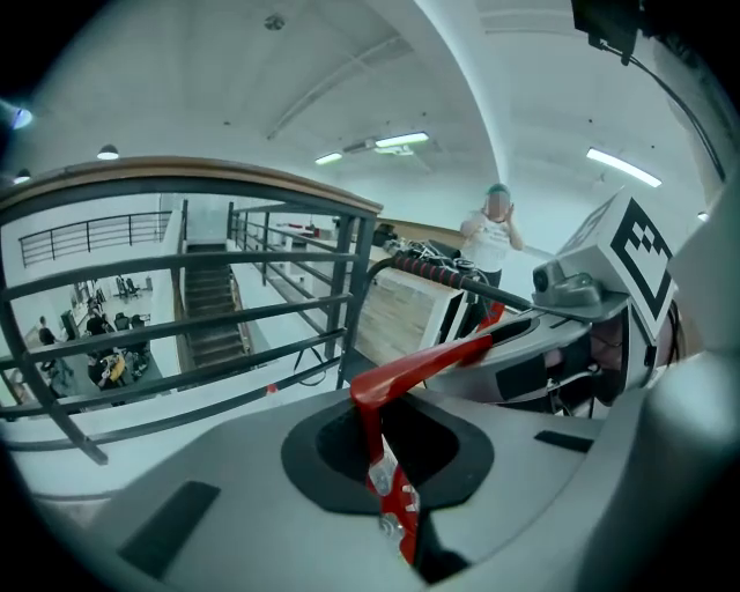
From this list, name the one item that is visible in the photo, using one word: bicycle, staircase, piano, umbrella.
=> Staircase
What's the distance to the dark metal railing at <354, 287> from the camera position in m? Roughly is fine. Leave out the unit.
=> 0.8
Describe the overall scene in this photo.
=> A wide fisheye view shows the upper level of a bright indoor space, with a dark railing overlooking a lower floor where people and chairs can be seen. A bent red metal piece rises from a grey surface in the foreground, and a box-shaped object with a black and white marker pattern is on the right. Behind them, a person in a light top and green headwear stands with raised hands near a counter piled with cables.
Of the spot at pixel <420, 231> and the spot at pixel <286, 331>, which is a longer way from the camera?
=> spot at pixel <420, 231>
Which is nearest the camera out of the spot at pixel <304, 158> and the spot at pixel <245, 243>?
=> spot at pixel <245, 243>
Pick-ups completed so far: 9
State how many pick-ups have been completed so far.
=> 9 pick-ups
